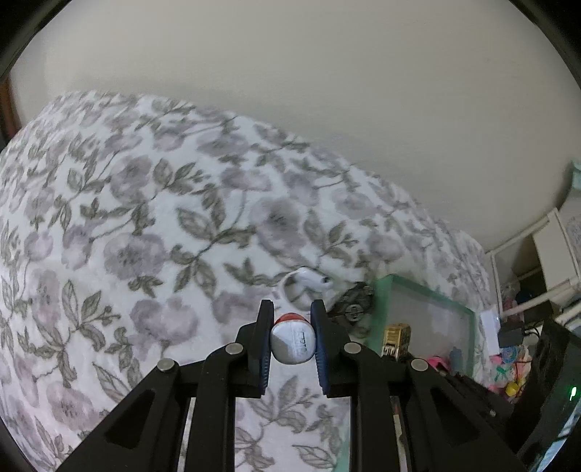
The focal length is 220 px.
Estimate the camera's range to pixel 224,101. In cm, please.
31.8 centimeters.
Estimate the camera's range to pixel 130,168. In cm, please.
22.8 centimeters.
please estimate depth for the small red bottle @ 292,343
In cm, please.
8.9 centimeters.
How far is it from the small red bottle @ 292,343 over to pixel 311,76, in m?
0.354 meters.
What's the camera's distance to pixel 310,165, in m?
0.327 meters.
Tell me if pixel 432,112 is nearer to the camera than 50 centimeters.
Yes.
